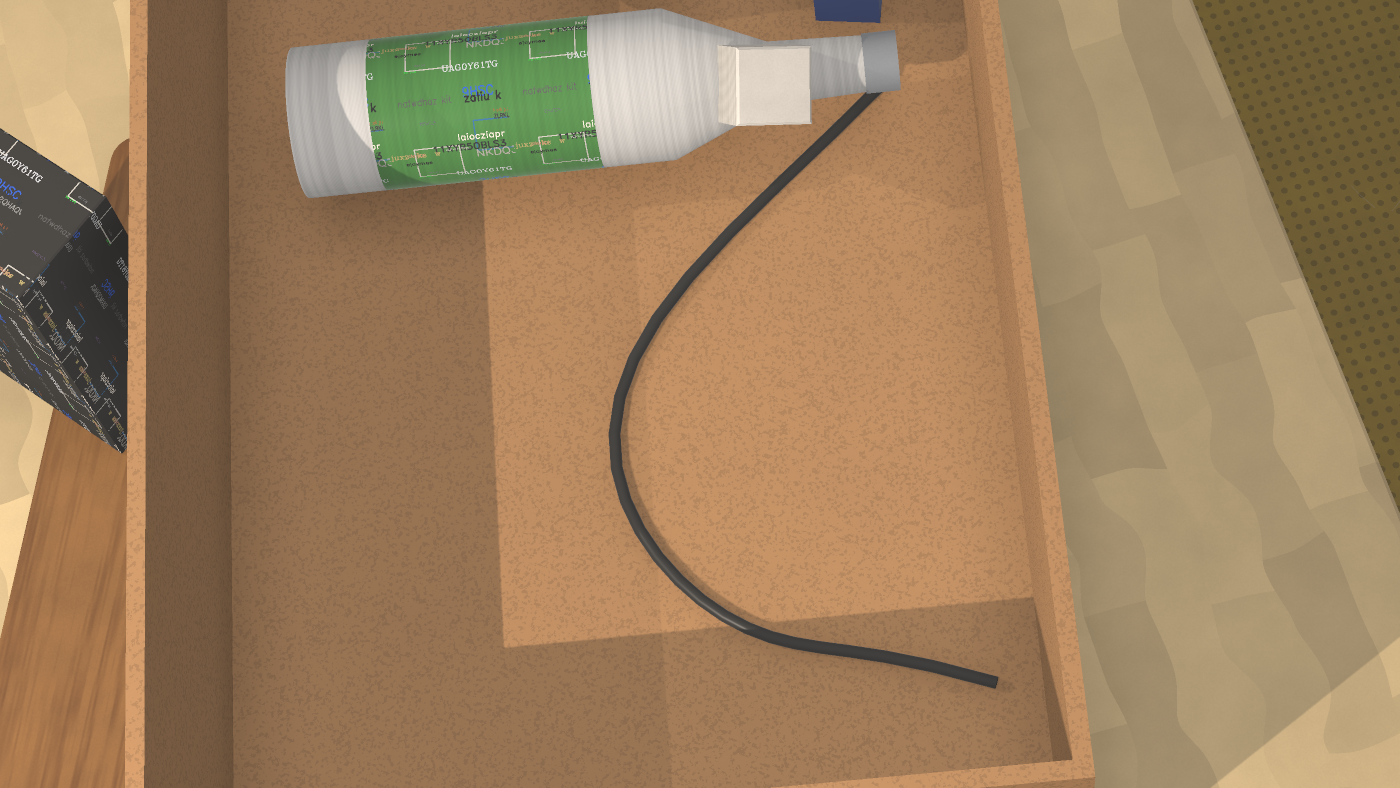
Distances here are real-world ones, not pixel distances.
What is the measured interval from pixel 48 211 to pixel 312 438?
0.658 feet

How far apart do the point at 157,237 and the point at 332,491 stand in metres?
0.171

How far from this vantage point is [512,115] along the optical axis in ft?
5.028

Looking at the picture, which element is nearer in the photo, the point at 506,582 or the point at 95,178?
the point at 506,582

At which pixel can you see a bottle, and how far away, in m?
(530, 98), 1.531 m

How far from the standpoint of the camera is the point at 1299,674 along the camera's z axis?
1.456 m

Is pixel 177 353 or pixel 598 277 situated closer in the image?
pixel 177 353

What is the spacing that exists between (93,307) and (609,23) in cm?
29.1

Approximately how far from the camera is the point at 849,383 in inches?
60.30

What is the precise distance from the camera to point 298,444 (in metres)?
1.545

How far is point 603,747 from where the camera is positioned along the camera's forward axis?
146.8 cm

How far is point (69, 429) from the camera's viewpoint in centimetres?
156.3

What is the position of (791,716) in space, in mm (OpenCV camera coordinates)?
(43, 151, 1465)

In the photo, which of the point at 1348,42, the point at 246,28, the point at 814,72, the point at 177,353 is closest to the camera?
the point at 177,353

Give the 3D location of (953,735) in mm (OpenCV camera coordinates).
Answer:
(118, 159, 1455)

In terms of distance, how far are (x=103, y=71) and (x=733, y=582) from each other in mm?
447

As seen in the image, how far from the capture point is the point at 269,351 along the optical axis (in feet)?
5.142

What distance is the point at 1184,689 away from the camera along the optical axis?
57.41 inches
